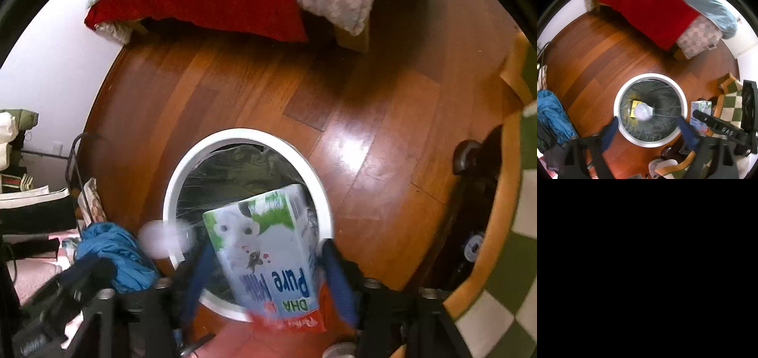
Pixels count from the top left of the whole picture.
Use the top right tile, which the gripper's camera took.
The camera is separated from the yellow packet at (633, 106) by 48 centimeters.
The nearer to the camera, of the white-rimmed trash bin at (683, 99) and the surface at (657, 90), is the white-rimmed trash bin at (683, 99).
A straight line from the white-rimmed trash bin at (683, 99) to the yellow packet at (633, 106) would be 29 centimeters long.
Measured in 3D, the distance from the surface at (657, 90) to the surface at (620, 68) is 33 centimeters.
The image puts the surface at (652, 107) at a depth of 50 centimeters.
